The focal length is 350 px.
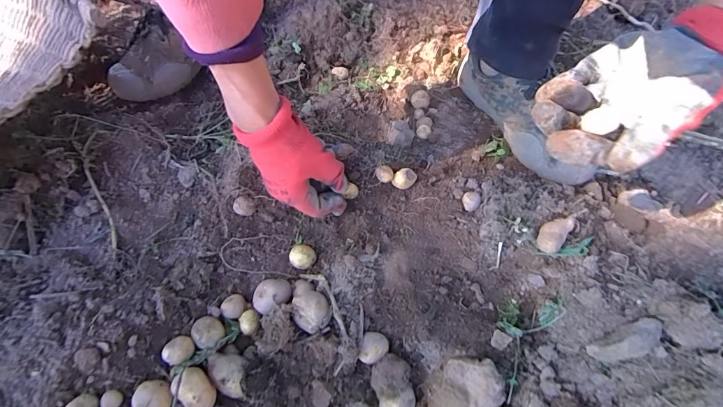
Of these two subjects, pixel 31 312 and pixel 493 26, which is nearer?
pixel 31 312

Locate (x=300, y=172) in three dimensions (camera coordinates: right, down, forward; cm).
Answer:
(-5.7, -2.9, 33.2)

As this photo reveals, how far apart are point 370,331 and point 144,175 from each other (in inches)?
12.71

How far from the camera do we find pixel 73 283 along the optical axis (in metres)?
0.346

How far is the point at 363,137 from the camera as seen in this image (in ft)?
1.519

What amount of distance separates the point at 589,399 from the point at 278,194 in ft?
1.081

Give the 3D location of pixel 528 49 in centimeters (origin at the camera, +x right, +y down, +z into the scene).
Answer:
(18.6, -17.2, 39.6)

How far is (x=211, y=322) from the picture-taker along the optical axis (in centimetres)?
34.8

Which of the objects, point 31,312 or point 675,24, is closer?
point 675,24

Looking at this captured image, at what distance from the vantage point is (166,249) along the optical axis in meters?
0.393

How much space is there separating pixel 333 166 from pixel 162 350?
0.234m

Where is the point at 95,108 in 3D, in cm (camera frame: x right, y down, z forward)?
(-35.9, -12.9, 47.9)

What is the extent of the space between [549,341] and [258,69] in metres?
0.353

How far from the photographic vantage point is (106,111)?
1.535ft

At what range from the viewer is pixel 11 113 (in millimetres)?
323

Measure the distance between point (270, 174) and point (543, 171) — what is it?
308mm

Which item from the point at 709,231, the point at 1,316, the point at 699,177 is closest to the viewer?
the point at 1,316

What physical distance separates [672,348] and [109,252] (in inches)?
21.00

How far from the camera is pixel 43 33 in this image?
1.319ft

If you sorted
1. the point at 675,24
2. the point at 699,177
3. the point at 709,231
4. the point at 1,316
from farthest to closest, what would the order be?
the point at 699,177
the point at 709,231
the point at 1,316
the point at 675,24

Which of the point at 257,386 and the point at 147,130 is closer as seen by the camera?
the point at 257,386

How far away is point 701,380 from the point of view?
0.265 metres

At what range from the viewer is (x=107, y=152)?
16.84 inches
